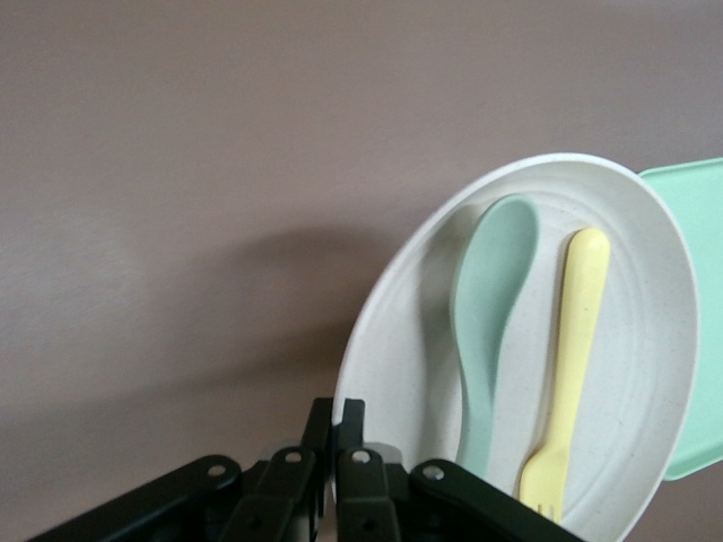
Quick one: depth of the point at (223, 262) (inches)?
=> 10.4 in
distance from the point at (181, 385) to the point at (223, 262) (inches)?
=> 3.0 in
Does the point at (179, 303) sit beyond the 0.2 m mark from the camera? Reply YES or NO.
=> YES
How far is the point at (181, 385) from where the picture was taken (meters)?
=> 0.260 m
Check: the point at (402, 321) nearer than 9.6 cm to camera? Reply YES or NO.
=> NO
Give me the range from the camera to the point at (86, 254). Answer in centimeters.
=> 24.2 cm
